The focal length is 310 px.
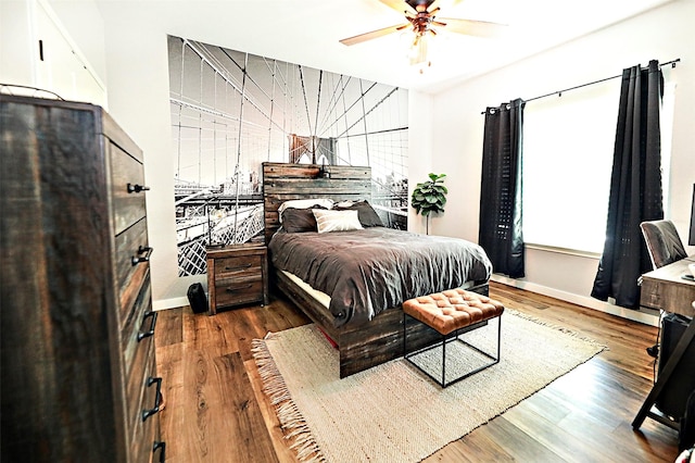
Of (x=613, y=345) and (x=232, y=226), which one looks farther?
(x=232, y=226)

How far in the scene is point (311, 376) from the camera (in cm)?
205

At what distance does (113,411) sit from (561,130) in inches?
168

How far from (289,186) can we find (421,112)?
102 inches

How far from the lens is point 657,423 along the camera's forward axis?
1622 millimetres

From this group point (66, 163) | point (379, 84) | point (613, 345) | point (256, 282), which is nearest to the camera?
point (66, 163)

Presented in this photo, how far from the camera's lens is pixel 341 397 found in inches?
72.6

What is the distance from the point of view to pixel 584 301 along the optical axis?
3.27 m

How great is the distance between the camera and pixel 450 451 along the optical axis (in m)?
1.47

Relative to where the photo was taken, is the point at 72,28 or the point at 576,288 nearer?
the point at 72,28

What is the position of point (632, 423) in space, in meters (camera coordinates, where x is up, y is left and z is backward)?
(-0.99, -1.48, -1.60)

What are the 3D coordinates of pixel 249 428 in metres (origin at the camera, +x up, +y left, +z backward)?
(-1.02, 0.51, -1.60)

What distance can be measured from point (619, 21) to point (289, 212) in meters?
3.69

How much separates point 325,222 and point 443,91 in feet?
10.00

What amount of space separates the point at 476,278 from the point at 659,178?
5.74 ft

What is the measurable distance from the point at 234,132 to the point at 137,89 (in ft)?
3.11

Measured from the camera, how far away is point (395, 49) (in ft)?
11.3

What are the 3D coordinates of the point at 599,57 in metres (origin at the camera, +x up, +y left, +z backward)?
(1.71, -2.48, -3.03)

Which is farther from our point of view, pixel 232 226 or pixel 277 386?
pixel 232 226

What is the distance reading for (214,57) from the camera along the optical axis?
337 cm

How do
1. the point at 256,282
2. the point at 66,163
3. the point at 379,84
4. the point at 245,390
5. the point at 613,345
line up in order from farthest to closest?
the point at 379,84
the point at 256,282
the point at 613,345
the point at 245,390
the point at 66,163

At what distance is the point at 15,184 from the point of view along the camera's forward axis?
599 millimetres

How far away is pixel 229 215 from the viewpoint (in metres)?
3.55
